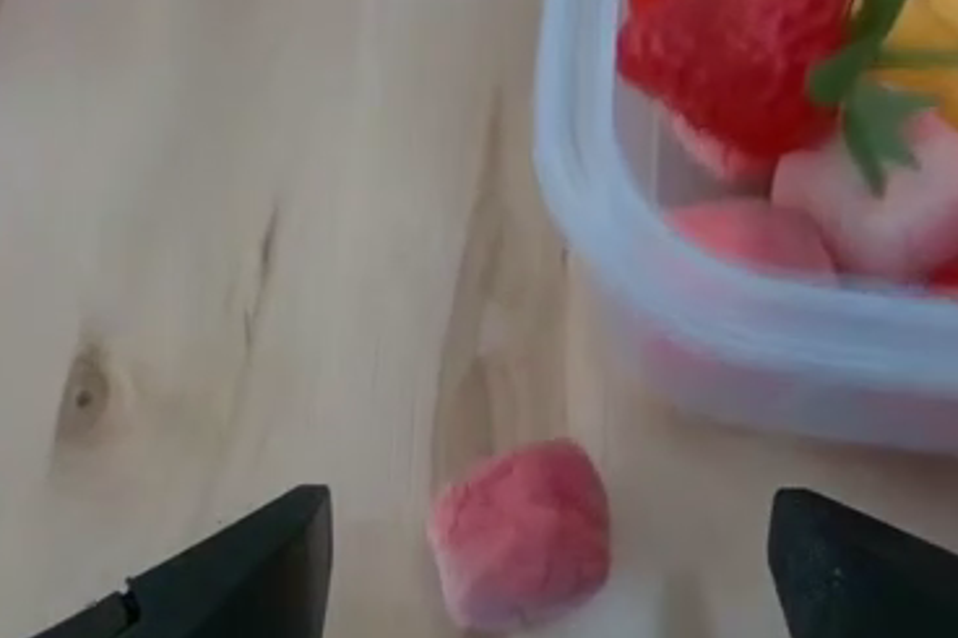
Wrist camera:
How much left-right adjustment before the fingers are lined up with the small pink toy berry? A rough figure will do.
From here, 4 mm left.
Project the fingertip-to-small pink toy berry vector onto the approach axis: how long is it? A rough figure will do.
Still 6 mm.
In the wrist cam view, is the small pink toy berry up or down from where the gripper points, and by how much? A rough figure will do.
A correction of 5 mm down.
